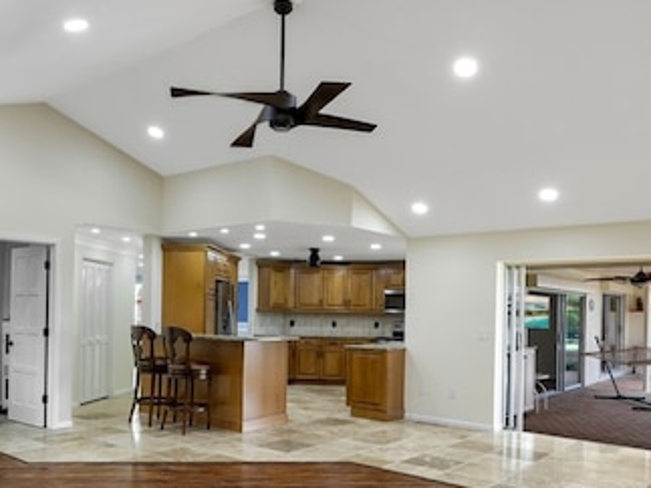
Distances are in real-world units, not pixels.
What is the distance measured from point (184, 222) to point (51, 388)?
2533 mm

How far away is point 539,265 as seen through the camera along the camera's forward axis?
6.60 meters

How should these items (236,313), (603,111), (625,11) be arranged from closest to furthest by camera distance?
(625,11) < (603,111) < (236,313)

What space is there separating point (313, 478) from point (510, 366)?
3.28m

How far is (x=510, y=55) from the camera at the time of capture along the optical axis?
4.23 m

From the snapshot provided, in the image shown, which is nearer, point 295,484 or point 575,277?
point 295,484

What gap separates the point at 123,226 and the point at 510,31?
489 centimetres

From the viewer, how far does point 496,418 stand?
21.2 feet

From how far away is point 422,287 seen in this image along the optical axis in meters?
7.25

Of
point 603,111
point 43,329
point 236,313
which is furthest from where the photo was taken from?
point 236,313

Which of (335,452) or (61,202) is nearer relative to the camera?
(335,452)

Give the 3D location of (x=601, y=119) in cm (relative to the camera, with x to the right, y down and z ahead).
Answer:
(212, -93, 464)

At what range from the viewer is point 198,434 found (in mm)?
5945

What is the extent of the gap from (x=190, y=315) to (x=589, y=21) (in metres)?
5.84

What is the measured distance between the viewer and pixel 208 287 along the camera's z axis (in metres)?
7.98

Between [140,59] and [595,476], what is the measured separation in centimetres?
521

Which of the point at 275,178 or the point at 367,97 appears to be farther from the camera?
the point at 275,178

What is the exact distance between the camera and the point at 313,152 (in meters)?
6.09

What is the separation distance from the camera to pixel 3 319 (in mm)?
7163

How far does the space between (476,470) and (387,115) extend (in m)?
3.18

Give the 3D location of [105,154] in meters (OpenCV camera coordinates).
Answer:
(-2.62, -1.03, 6.89)

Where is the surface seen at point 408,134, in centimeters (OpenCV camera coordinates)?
(74, -97, 541)

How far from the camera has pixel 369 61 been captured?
4613 millimetres
